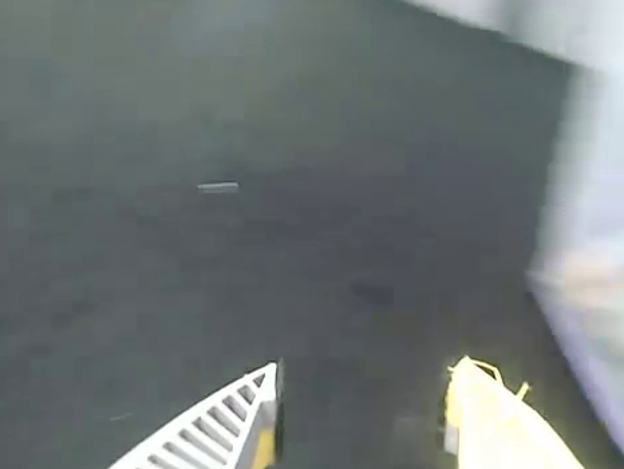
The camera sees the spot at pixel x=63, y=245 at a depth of 29 cm.
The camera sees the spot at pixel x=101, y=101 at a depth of 34 cm.
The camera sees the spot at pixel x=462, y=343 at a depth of 28 cm.
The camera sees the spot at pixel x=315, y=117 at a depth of 36 cm.
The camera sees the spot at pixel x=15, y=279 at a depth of 27 cm.
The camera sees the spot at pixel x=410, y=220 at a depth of 32 cm.
